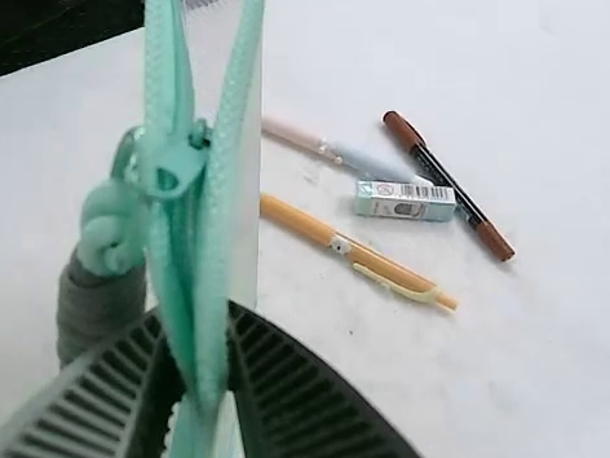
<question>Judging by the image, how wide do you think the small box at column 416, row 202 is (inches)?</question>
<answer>0.8in</answer>
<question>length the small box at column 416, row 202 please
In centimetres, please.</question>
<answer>6.0cm</answer>
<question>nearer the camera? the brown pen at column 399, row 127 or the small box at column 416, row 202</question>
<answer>The small box</answer>
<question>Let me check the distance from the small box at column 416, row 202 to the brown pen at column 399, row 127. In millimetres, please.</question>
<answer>82mm</answer>
